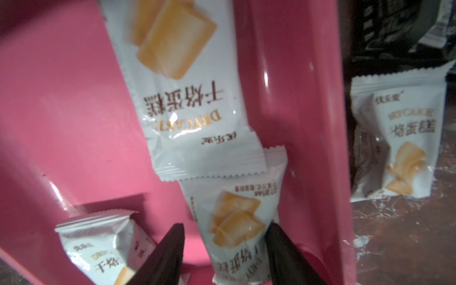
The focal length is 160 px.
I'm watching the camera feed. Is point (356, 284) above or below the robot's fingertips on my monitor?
In the picture, point (356, 284) is below the robot's fingertips.
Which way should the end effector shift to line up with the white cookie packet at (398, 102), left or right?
Right for the white cookie packet at (398, 102).
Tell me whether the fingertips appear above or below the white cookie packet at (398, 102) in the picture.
The fingertips appear below the white cookie packet at (398, 102) in the picture.
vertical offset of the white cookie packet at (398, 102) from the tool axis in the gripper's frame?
It's 6.5 centimetres up.
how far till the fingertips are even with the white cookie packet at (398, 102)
Looks like 3.1 centimetres.
